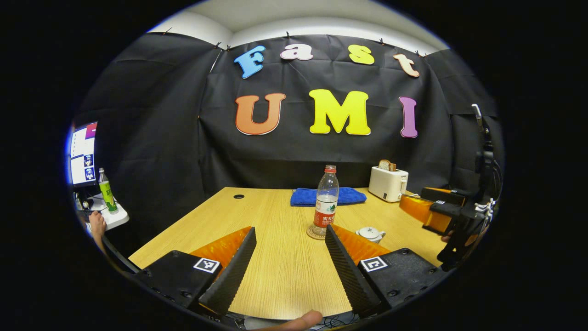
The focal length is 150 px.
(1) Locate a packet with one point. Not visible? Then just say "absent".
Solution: absent
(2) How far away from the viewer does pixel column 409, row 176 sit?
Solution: That's 68.3 cm.
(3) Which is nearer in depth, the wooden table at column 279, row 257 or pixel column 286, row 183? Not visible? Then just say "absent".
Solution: Going with the wooden table at column 279, row 257.
